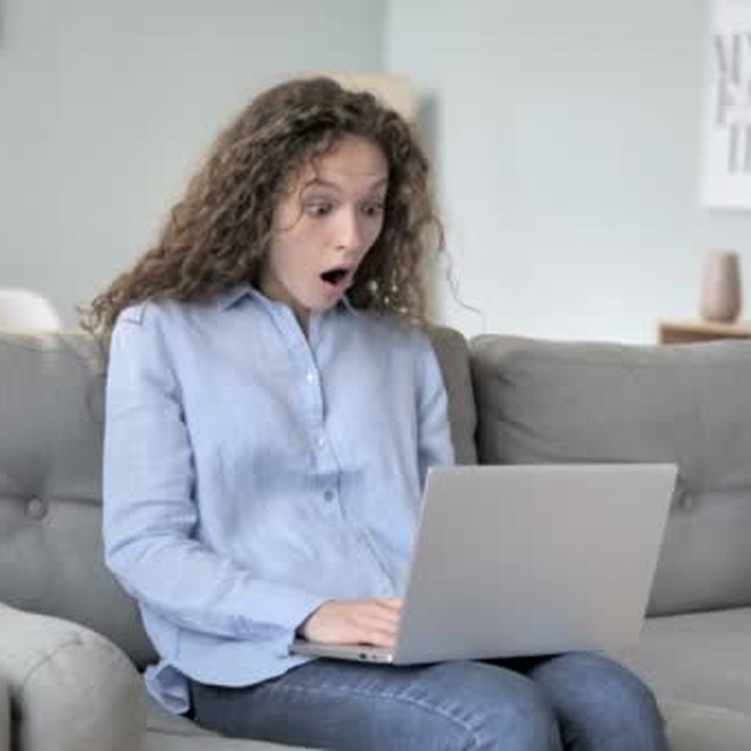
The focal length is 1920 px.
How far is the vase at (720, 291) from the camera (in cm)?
578.9
